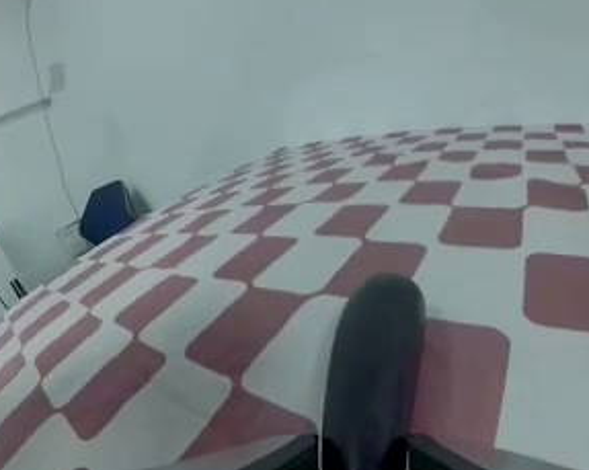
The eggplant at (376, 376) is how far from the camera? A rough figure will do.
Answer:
Estimated at 11 centimeters.
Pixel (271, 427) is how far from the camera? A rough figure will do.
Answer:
Estimated at 14 centimeters.
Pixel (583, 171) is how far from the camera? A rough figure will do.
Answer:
Estimated at 29 centimeters.
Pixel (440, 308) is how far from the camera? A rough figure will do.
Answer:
Estimated at 17 centimeters.
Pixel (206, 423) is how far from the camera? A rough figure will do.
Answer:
Estimated at 15 centimeters.
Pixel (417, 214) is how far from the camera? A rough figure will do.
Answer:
Estimated at 30 centimeters.
